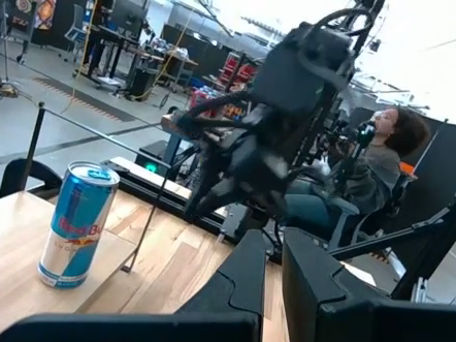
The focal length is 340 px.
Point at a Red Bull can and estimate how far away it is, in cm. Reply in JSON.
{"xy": [90, 185], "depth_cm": 33.0}
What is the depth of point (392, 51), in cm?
471.7
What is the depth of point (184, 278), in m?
0.564
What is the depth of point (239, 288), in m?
0.066
